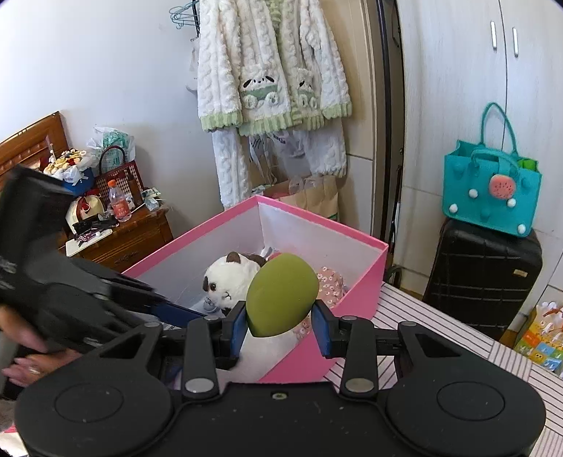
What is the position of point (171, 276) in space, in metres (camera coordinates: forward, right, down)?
(0.315, -0.136, 0.058)

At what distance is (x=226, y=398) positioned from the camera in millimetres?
50

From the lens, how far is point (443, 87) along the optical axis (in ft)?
2.17

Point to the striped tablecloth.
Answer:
(446,332)

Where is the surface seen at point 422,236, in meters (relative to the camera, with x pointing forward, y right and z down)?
(0.975, 0.556, 0.026)

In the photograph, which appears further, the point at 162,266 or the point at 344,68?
the point at 344,68

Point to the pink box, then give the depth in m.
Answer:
(359,285), 0.226 m

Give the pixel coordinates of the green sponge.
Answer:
[280,294]

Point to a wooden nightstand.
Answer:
(129,241)

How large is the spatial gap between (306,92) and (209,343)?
97.5 cm

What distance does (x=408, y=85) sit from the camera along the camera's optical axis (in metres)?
0.74

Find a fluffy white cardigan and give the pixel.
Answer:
(271,67)

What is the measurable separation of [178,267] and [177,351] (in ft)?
0.83

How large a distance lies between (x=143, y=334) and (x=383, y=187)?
4.138 ft

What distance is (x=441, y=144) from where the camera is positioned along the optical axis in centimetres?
76.1

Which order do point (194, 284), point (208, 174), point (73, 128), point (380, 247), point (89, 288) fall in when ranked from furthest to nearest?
point (208, 174) → point (73, 128) → point (194, 284) → point (380, 247) → point (89, 288)

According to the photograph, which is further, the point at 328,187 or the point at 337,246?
the point at 328,187

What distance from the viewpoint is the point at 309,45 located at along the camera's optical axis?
2.710 ft

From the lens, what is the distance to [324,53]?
2.733 feet

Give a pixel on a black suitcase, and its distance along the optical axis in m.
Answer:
[482, 274], 0.627 m

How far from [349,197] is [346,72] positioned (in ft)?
1.94

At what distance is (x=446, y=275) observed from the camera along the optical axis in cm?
71.8

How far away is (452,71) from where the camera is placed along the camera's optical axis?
610 millimetres
